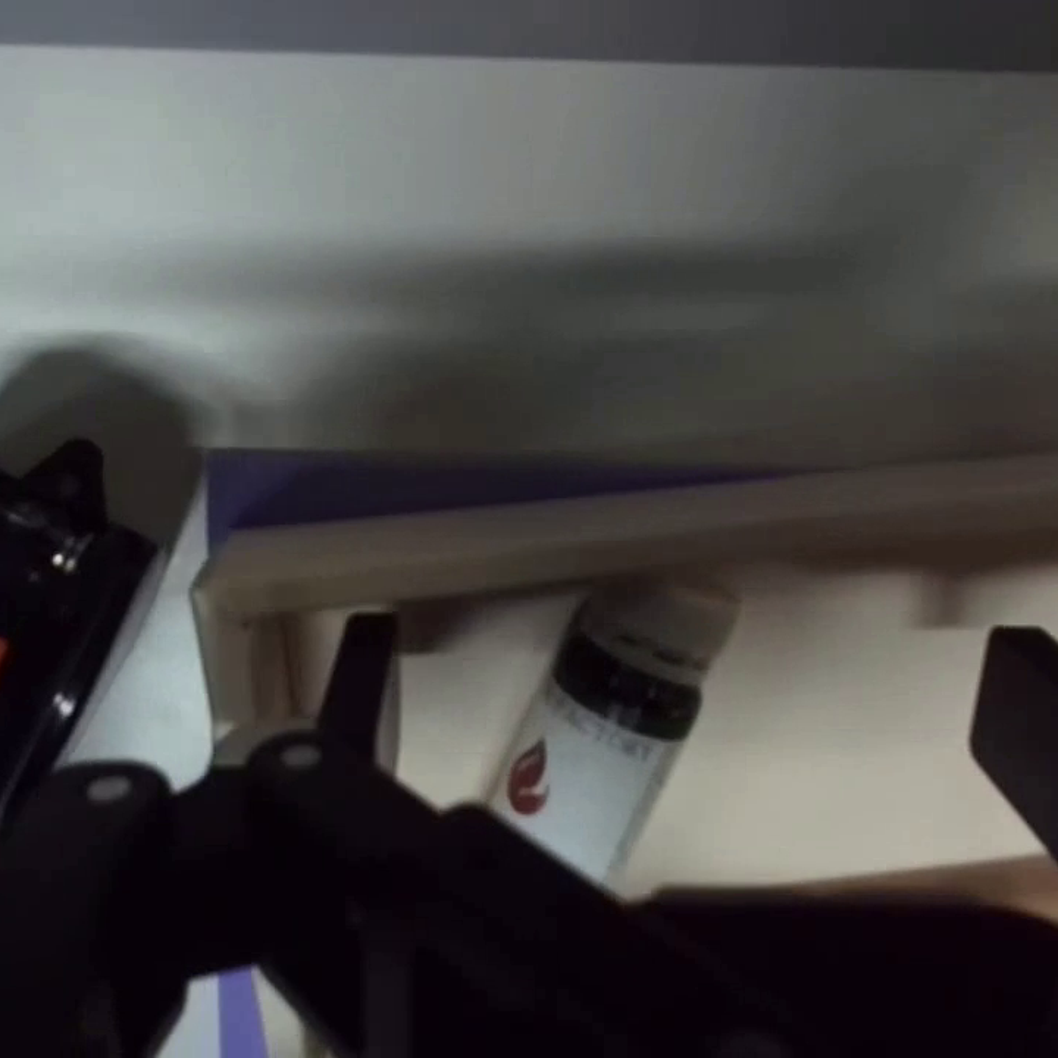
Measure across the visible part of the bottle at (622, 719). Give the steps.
Real span ≈ 2.3 cm
Opposite edges: (542, 679), (680, 748)
Span in the image = sqrt((680 - 542)^2 + (748 - 679)^2) = 154 px
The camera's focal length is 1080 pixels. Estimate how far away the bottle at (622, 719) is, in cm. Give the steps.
Depth = focal length * real span / span in the image = 1080 * 2.3 / 154 = 16.1 cm
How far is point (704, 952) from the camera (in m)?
0.08
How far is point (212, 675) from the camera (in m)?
0.16
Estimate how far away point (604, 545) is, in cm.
15.8
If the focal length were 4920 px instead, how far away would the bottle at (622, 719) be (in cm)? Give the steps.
Depth = focal length * real span / span in the image = 4920 * 2.3 / 154 = 73.5 cm
